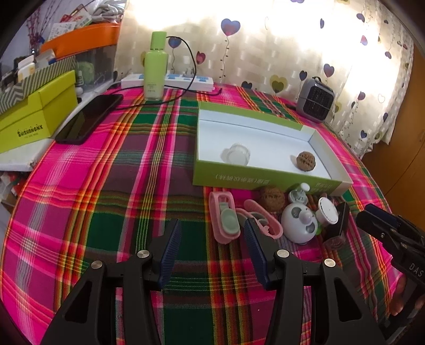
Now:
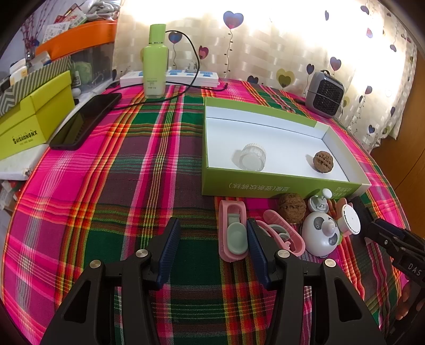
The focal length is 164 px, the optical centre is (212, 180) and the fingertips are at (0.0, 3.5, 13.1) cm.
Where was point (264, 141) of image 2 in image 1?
[251, 142]
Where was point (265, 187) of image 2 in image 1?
[247, 179]
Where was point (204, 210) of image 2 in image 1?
[194, 197]
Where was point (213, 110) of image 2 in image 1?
[206, 113]
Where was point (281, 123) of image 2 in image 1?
[269, 127]
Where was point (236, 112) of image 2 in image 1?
[227, 115]
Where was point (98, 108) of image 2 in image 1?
[101, 108]
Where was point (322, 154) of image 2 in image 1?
[305, 154]
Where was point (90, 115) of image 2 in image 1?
[95, 113]
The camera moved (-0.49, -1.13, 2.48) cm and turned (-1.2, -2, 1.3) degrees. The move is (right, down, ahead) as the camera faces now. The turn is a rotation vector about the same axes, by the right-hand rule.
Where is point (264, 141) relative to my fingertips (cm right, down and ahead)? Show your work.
In image 1: (251, 142)
Lens distortion: small
With the camera's turn undone = (251, 142) rotated by (1.2, 2, -1.3) degrees = (256, 137)
Parallax in x = 256 - 264 = -8 px, too small to triangulate
Depth ≈ 22.0 cm
Right of the camera ≈ 7.4 cm
Down from the camera ≈ -5.6 cm
From the fingertips = (right, down, depth) - fingertips = (7.4, -5.6, 22.0) - (0.0, 3.5, 13.1) = (7.4, -9.1, 8.9) cm
Would the fingertips close on that exact spot? no
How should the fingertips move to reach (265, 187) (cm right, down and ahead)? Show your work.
In image 1: (247, 179)
Lens distortion: too large to triangulate
Depth ≈ 13.9 cm
Right of the camera ≈ 4.7 cm
Down from the camera ≈ 0.6 cm
From the fingertips = (right, down, depth) - fingertips = (4.7, 0.6, 13.9) - (0.0, 3.5, 13.1) = (4.7, -2.9, 0.8) cm
Would the fingertips close on that exact spot? no
